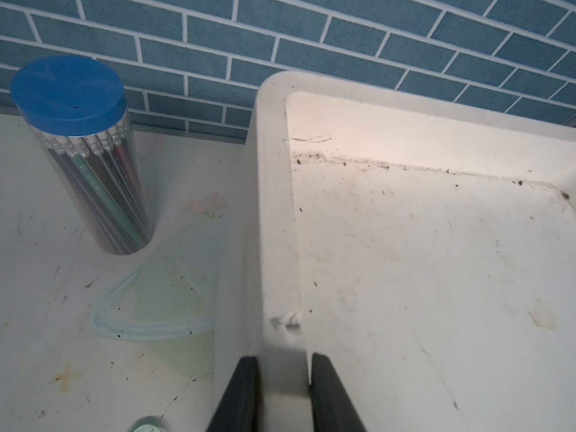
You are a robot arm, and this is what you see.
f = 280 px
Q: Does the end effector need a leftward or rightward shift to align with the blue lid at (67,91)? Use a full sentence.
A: With the gripper as reference, the blue lid at (67,91) sits to the left.
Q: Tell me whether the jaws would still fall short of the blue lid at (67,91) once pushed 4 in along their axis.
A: Yes.
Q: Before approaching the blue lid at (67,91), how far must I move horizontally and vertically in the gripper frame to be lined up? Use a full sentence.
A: Aligning the claw with the blue lid at (67,91) in gripper coordinates takes 6.0 in to the left and 2.6 in up.
